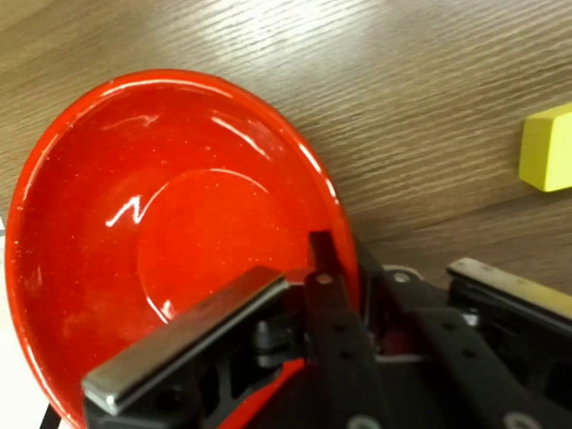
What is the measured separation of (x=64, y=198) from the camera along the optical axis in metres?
0.21

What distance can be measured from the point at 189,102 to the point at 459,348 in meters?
0.14

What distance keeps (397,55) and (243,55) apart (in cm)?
7.9

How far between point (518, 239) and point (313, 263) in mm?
127

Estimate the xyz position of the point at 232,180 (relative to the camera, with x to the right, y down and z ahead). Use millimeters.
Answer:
(-27, -17, 218)

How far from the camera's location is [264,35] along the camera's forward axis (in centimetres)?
22.9

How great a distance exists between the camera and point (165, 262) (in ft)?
0.76

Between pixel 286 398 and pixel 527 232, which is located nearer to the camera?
pixel 286 398

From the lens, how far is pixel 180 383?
8.6 cm

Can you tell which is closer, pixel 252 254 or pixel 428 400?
pixel 428 400

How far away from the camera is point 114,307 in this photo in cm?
22.5

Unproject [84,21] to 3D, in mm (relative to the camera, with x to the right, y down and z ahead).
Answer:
(-120, -114, 253)

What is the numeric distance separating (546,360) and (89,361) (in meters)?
0.19

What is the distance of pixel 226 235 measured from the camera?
222 mm

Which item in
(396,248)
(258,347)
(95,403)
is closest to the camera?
(95,403)

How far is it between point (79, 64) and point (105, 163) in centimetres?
9.3

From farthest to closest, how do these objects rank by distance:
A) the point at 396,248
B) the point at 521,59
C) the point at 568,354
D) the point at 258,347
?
the point at 396,248 → the point at 521,59 → the point at 258,347 → the point at 568,354

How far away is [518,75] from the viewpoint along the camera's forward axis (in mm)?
205

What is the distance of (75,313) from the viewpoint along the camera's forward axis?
214 millimetres

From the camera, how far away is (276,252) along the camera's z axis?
214 mm

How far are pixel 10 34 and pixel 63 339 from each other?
198 mm

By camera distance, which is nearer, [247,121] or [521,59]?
[247,121]

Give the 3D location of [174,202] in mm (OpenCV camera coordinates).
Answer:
(-59, -6, 228)
